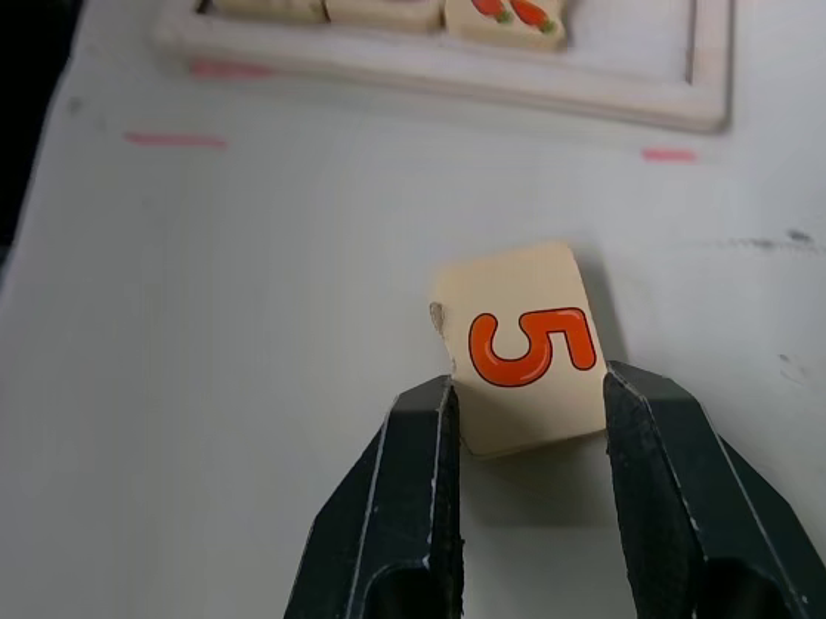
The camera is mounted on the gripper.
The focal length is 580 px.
The true width of the small square pale-wood tile is three centimetres.
The camera is separated from the small square pale-wood tile by ten centimetres.
